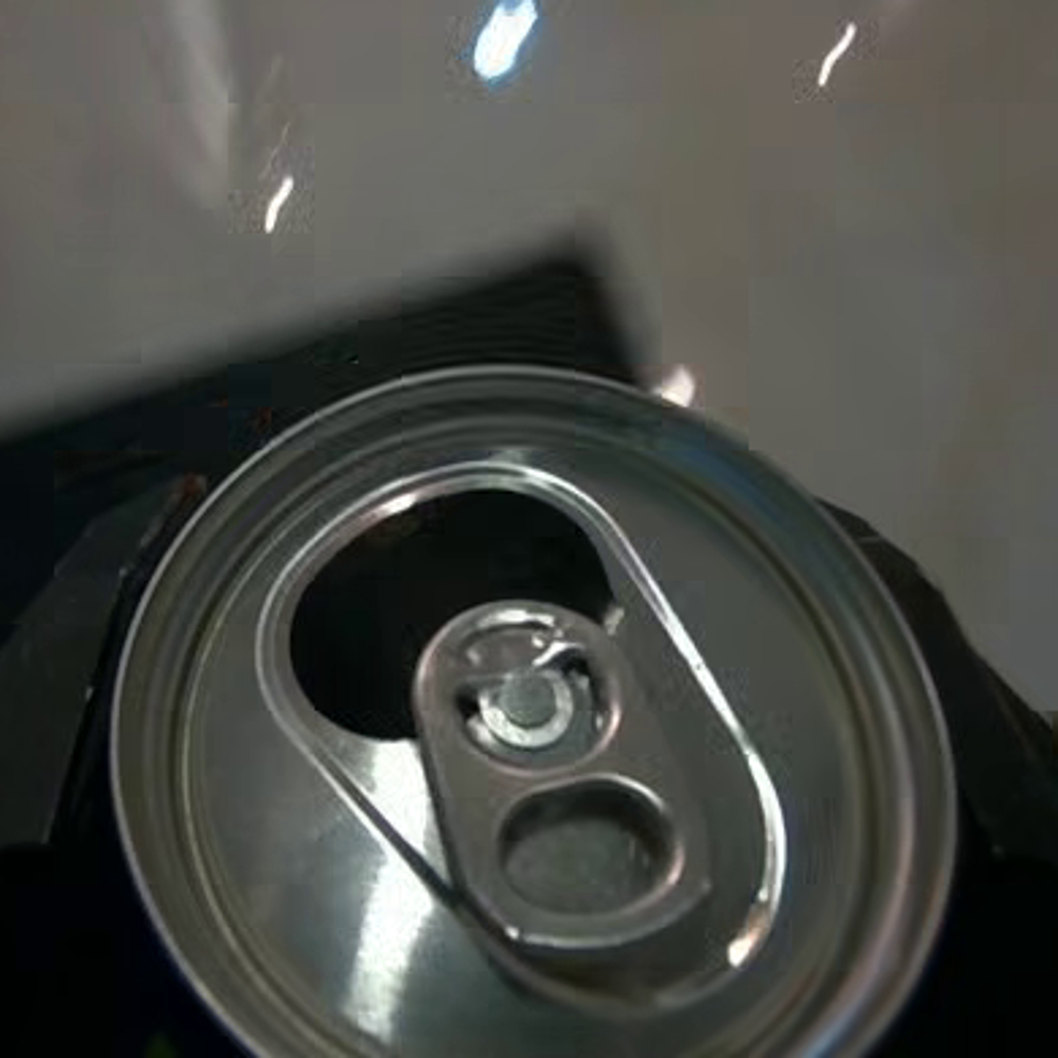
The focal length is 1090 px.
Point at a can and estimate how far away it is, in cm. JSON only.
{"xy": [530, 739], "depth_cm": 6.8}
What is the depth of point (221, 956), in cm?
6.1
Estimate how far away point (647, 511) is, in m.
0.078
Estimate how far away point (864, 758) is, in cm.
6.6
